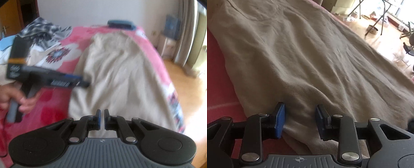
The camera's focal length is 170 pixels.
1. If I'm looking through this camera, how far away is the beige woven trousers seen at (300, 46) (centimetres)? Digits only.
22.4
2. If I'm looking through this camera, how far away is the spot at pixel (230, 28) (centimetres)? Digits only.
18.1
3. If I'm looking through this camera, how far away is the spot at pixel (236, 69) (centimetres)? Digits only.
16.3
